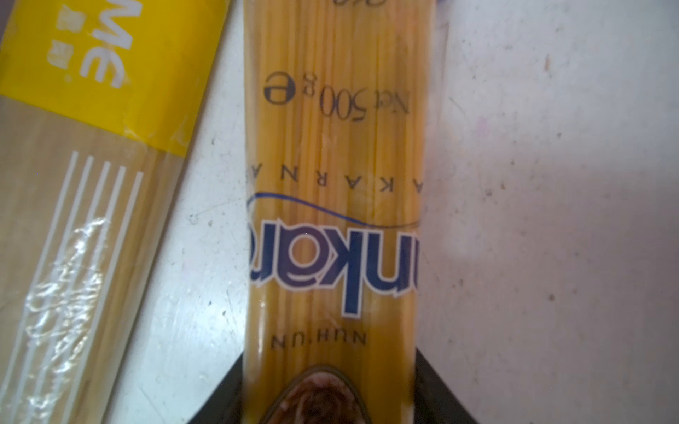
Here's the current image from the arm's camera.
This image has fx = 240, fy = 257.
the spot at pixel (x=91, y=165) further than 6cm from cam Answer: Yep.
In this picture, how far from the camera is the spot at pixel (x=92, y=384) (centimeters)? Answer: Estimated at 9.7cm.
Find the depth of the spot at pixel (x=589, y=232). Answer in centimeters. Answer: Roughly 9.3cm.
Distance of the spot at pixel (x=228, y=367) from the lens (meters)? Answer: Estimated at 0.105m.
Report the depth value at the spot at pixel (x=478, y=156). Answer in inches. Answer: Close to 3.9in.
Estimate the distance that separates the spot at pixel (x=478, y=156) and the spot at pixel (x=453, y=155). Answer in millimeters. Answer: Around 10mm, point to point.
